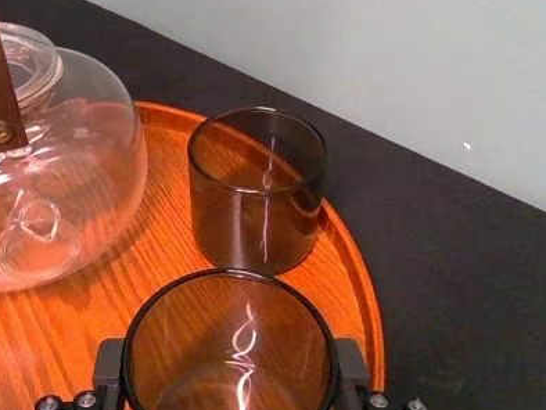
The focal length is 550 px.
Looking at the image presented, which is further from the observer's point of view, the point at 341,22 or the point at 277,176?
the point at 341,22

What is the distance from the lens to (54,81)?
0.25 meters

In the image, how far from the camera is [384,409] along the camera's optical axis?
15.7 centimetres

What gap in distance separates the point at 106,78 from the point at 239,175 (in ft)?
0.29

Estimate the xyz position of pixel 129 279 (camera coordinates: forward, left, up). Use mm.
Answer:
(273, 73, -38)

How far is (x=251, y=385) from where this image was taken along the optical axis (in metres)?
0.20

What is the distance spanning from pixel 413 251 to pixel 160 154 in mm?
166

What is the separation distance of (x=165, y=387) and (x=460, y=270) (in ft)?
0.57

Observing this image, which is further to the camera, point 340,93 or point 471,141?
point 340,93

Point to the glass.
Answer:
(232, 369)

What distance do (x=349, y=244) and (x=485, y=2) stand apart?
0.15 metres

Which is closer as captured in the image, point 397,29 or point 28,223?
point 28,223

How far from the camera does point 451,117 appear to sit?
353 millimetres

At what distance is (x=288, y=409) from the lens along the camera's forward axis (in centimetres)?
19.3

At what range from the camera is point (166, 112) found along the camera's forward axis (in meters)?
0.36

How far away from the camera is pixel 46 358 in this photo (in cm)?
23.6

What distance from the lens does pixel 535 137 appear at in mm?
326

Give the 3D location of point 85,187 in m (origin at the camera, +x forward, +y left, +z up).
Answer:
(0.242, 0.086, 0.008)
